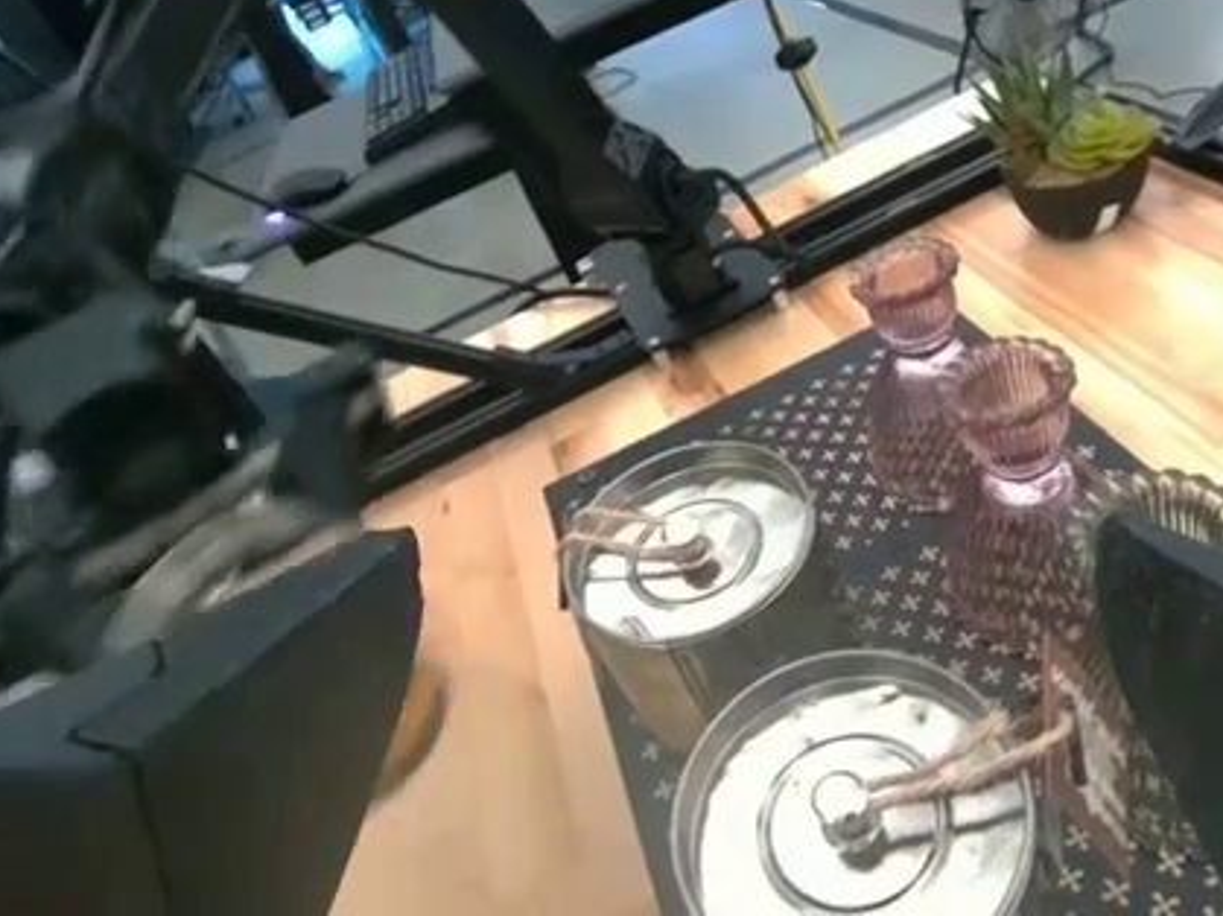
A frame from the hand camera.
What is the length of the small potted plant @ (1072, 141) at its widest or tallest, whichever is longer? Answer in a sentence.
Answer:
It measures roughly 14cm.
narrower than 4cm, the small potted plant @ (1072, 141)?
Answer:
no
